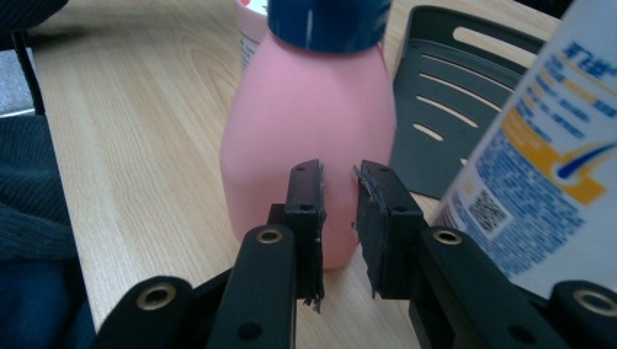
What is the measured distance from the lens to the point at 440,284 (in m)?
0.06

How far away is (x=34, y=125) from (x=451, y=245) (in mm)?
302

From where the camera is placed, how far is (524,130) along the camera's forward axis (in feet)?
0.30

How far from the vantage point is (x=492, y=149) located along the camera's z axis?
10.7cm

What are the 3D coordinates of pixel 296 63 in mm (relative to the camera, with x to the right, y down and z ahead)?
(-3, -31, 87)

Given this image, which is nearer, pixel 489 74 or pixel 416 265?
pixel 416 265

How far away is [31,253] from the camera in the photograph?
180 mm

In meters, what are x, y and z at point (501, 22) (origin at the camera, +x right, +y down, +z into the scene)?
(0.256, -0.201, 0.416)

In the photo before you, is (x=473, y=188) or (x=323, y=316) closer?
(x=473, y=188)

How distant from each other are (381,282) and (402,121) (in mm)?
196

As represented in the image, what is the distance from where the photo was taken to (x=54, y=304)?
0.573ft

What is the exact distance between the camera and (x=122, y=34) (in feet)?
1.01

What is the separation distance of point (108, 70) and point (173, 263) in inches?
7.81

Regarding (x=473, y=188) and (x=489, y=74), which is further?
(x=489, y=74)

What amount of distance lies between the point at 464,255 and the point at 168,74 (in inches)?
10.85

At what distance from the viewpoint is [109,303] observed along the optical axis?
0.15 m

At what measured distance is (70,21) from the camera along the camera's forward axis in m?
0.32

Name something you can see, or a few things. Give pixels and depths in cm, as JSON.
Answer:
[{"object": "dark blue cap", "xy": [328, 23], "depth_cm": 7.9}, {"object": "sleeve", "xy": [28, 218], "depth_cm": 17.8}]
